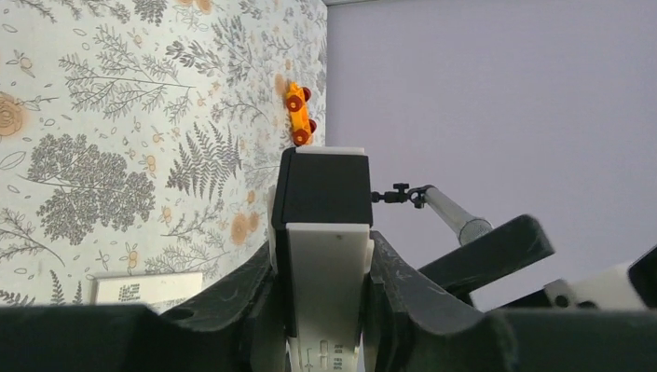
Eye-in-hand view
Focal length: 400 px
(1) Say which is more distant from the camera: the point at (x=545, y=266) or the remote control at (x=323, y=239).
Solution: The point at (x=545, y=266)
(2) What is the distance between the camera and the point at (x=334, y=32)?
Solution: ~0.947 m
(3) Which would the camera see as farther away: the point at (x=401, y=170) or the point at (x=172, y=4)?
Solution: The point at (x=401, y=170)
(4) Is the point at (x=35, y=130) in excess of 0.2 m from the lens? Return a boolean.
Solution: True
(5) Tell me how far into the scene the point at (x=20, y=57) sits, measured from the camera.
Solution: ~0.289 m
